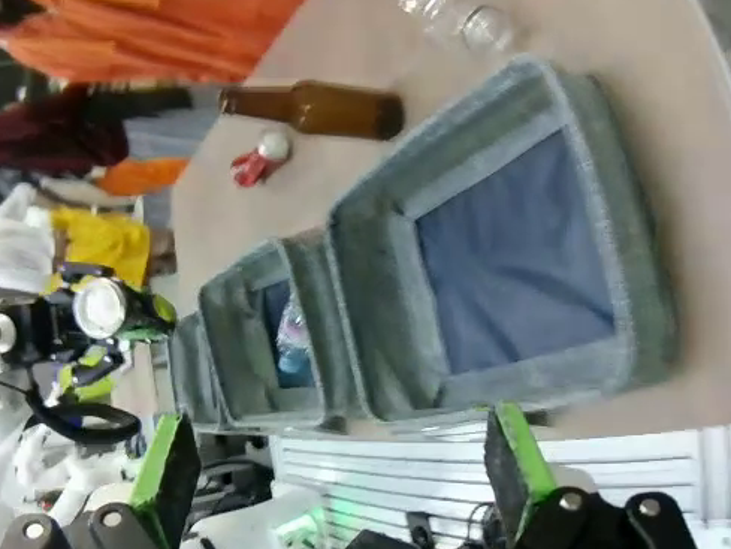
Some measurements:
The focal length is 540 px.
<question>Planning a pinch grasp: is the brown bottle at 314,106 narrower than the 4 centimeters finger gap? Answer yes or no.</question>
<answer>no</answer>
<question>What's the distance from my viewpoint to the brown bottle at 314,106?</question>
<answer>494 millimeters</answer>
